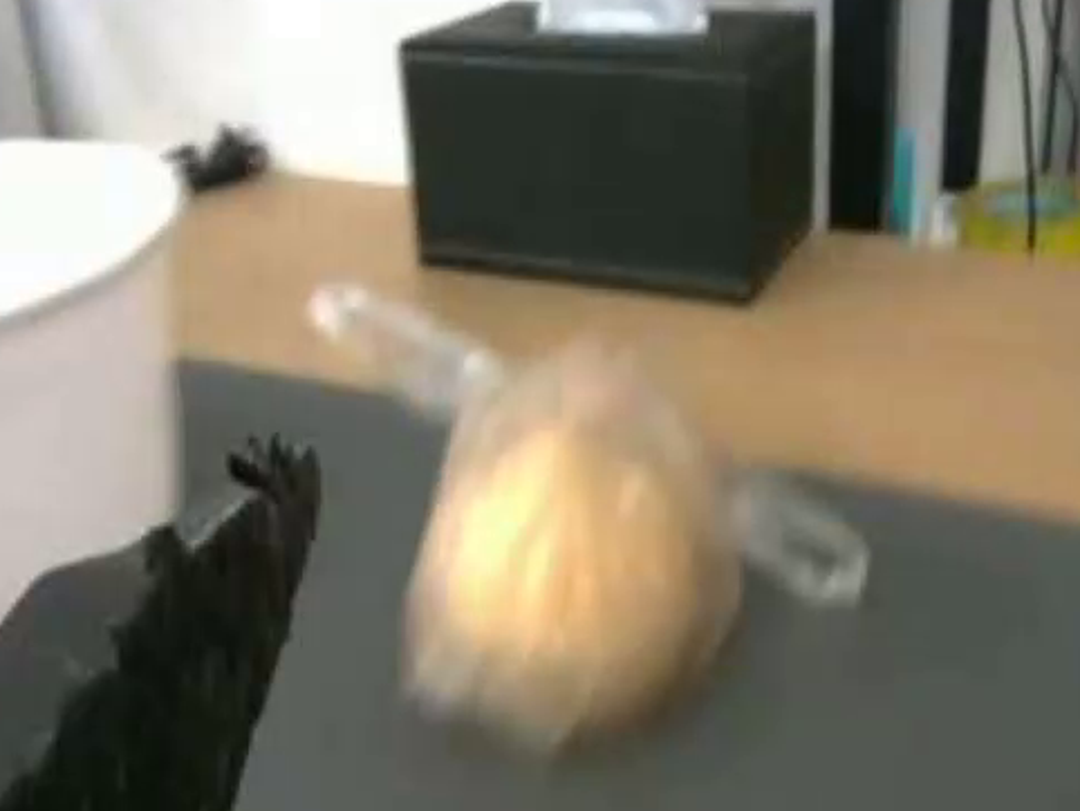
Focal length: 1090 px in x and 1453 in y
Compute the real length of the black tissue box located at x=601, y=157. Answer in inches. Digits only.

9

